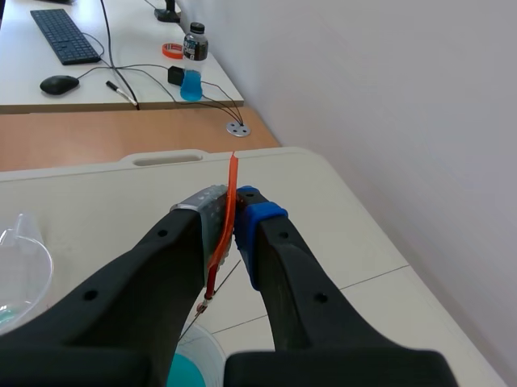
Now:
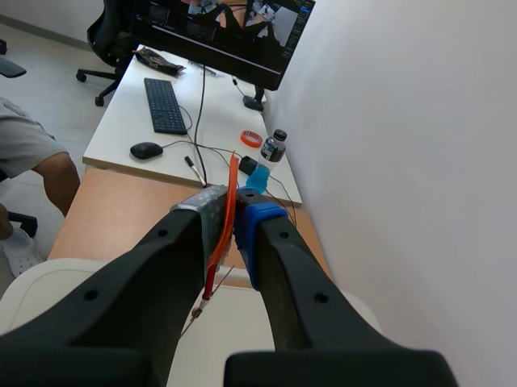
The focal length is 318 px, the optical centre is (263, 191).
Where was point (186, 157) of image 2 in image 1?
[107, 82]
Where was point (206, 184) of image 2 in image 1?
[137, 103]
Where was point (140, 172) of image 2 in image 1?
[62, 108]
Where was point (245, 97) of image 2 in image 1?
[156, 10]
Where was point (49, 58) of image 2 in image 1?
out of view
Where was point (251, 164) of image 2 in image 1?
[179, 72]
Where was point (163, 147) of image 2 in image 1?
[78, 78]
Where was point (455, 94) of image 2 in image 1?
out of view
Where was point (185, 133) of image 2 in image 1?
[98, 59]
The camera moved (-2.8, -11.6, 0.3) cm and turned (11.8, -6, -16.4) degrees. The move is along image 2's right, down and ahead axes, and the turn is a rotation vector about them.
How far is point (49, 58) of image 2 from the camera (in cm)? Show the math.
Match in image 1: out of view, so can't triangulate
Depth ≈ 239.4 cm
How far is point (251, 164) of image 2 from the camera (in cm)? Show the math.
Match in image 1: (179, 72)
Lens distortion: small
Corrected for the turn = (179, 72) rotated by (-11.8, 6, 16.4) degrees = (242, 130)
Parallax in y = 130 − 164 = -34 px
Pixels from centre = 130 − 191 = -61 px
Depth = (focal length × move down − pixels from centre × move ahead) ÷ parallax = (318 × (-11.6) − (-61) × 0.3) ÷ (-34) = (-3688.8 − (-18.3)) ÷ (-34) = -3670.5 ÷ (-34) = 108.0 cm
